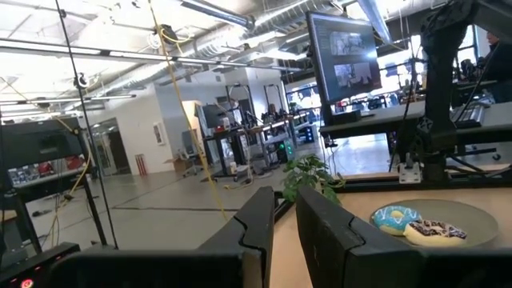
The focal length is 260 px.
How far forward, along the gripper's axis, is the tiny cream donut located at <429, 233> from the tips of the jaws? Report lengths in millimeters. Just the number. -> 245
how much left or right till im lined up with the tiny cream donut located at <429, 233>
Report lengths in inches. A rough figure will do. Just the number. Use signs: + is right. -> +10
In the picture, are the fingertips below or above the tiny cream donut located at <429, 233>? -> above
